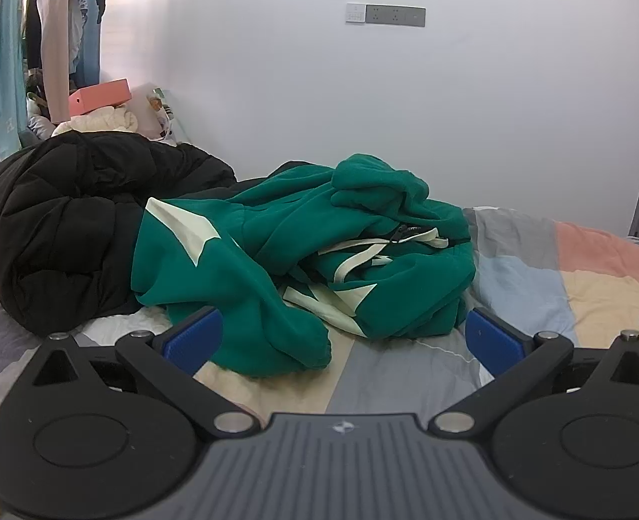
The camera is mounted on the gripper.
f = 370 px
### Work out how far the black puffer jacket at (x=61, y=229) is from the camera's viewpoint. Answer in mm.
427mm

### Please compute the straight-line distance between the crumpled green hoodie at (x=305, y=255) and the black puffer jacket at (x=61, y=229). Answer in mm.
343mm

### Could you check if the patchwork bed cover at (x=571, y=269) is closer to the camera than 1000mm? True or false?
True

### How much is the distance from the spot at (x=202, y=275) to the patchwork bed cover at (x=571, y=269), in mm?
585mm

